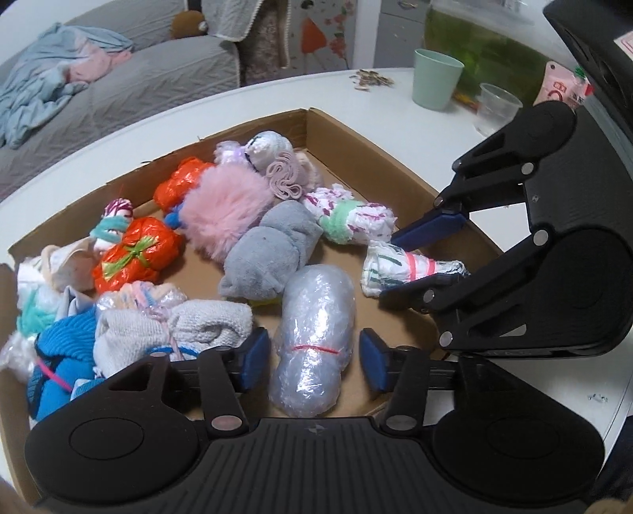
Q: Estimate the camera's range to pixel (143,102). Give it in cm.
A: 75.1 centimetres
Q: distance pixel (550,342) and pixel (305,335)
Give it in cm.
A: 10.0 centimetres
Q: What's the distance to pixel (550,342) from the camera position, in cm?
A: 6.7 centimetres
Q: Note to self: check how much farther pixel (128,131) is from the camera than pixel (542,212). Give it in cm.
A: 23.0 centimetres
